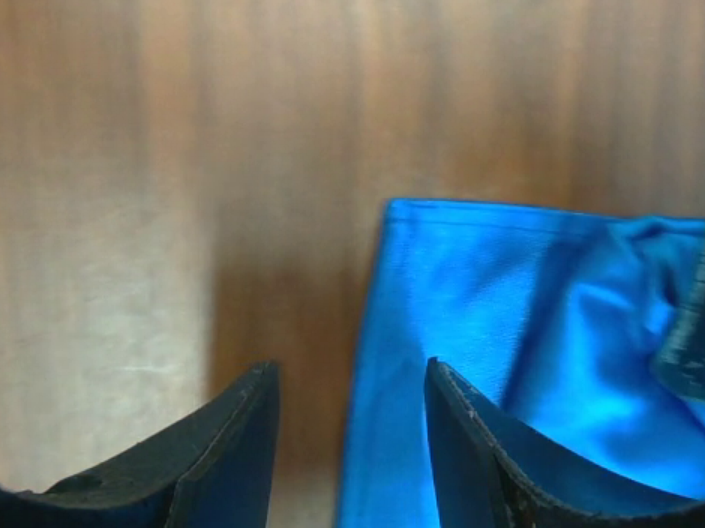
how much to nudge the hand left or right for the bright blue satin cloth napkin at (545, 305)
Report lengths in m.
right by 0.054

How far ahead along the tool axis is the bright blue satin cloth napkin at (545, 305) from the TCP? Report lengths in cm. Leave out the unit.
2.2

